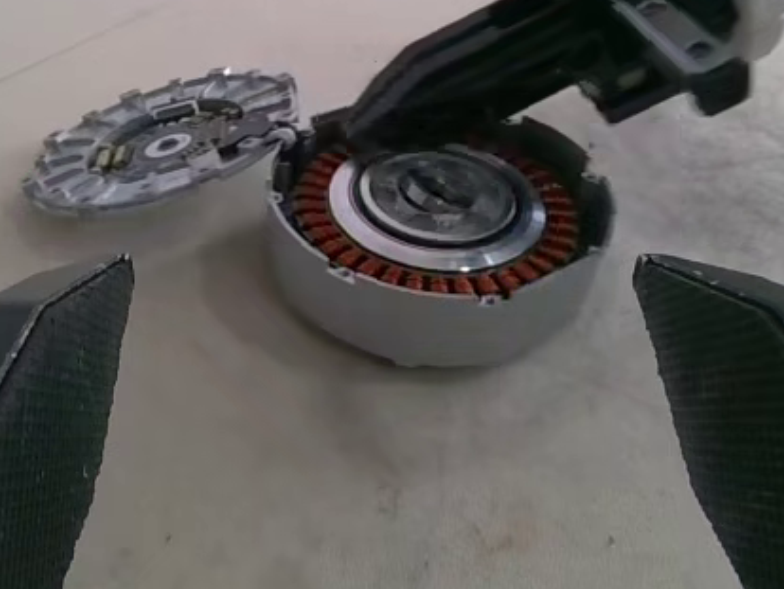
Operator: In the camera view, does sliding the round motor housing at (453, 252) away from the lid at (178, 137) mean moving it left or right?
Robot: right
Operator: If this photo were flipped top to bottom, which half would the lid at (178, 137) appear in, right or left?
Robot: left
Operator: If a horizontal line swept down the image from its top edge, which would it touch first, the lid at (178, 137) or the round motor housing at (453, 252)?
Robot: the lid
